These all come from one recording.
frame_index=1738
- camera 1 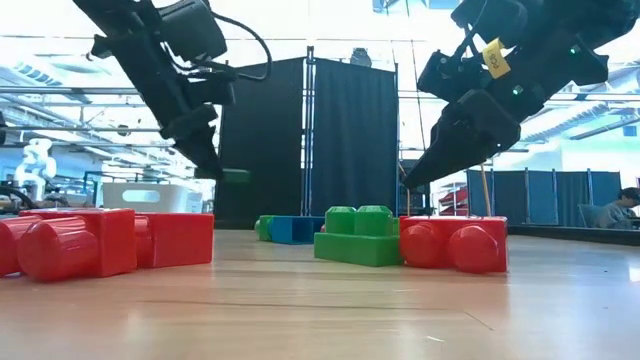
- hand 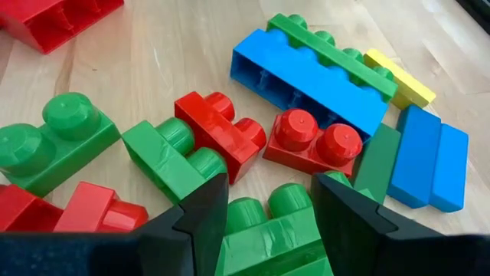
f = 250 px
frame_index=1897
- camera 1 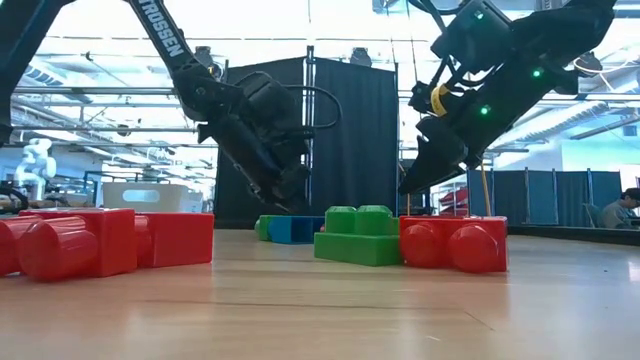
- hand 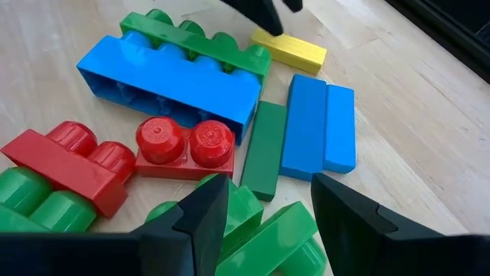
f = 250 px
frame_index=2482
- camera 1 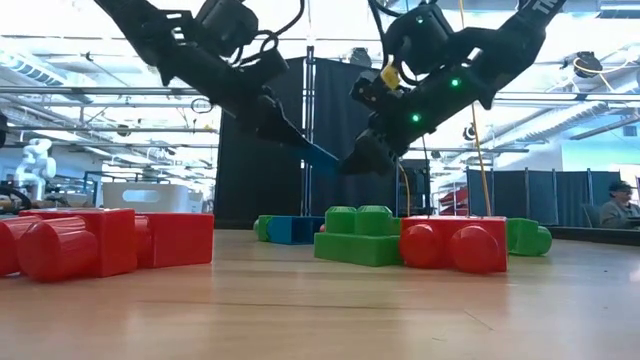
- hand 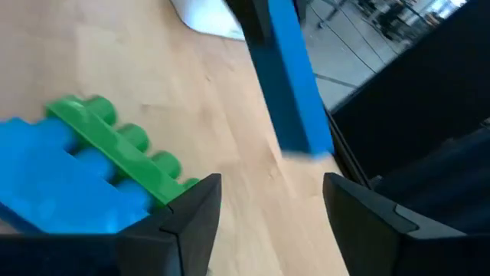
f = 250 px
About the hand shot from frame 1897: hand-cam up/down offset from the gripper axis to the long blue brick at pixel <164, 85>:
3.0cm up.
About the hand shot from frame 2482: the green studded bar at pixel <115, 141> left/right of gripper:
Left.
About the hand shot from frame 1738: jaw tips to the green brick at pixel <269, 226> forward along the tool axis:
1.7cm.
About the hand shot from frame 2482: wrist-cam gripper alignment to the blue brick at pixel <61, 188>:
11.2cm to the left and 1.6cm down.
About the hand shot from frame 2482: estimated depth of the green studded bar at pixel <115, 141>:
16.5cm.
